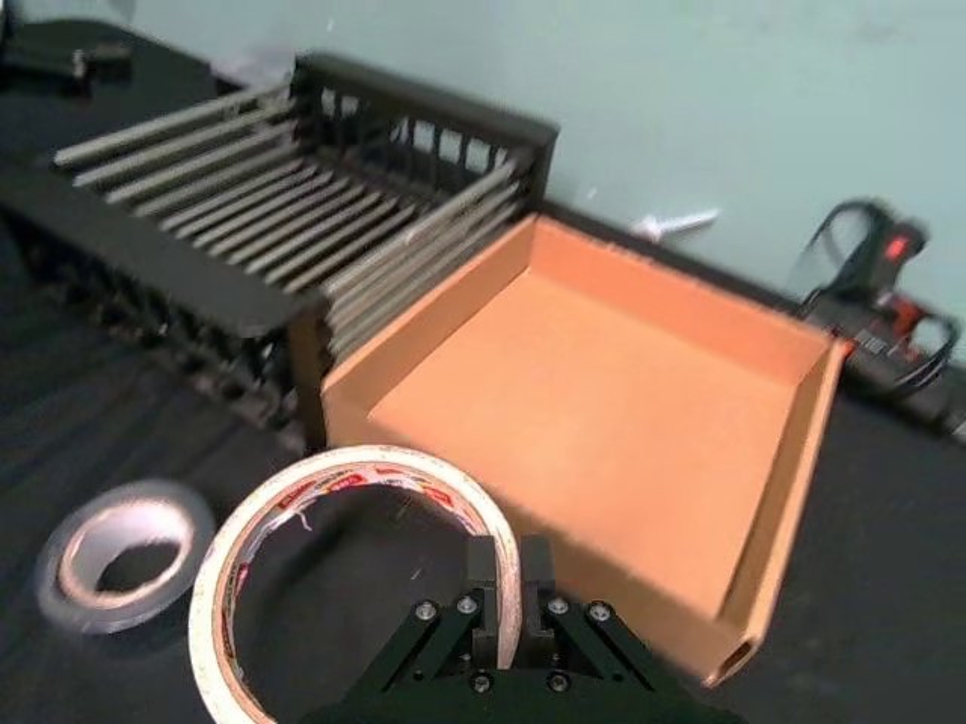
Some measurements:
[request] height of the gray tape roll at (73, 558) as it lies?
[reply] roughly 27 mm
